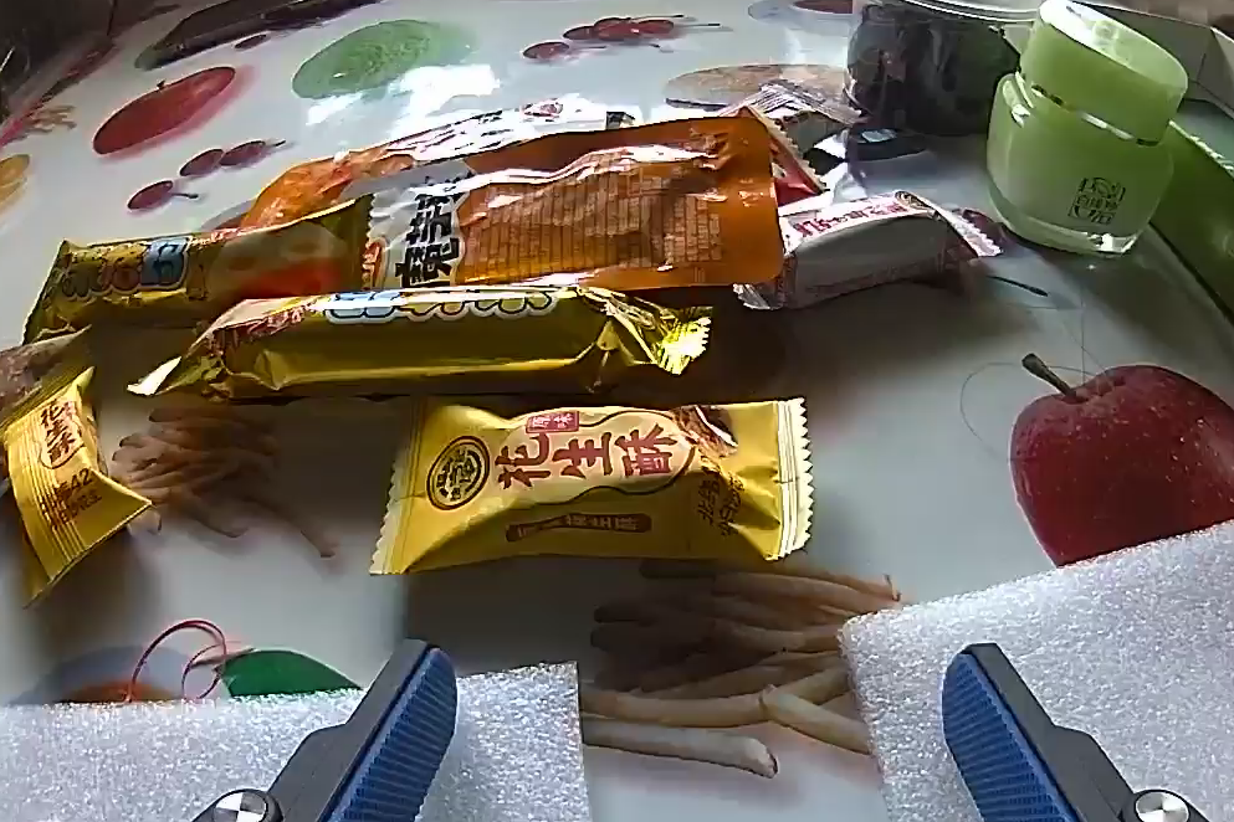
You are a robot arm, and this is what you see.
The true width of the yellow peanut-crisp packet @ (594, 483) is 3 cm.
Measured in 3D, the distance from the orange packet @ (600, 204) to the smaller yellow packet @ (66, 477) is 14 cm.
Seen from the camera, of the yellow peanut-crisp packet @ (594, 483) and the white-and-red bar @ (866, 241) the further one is the white-and-red bar.
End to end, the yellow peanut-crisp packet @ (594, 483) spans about 8 cm.
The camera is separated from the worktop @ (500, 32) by 30 cm.
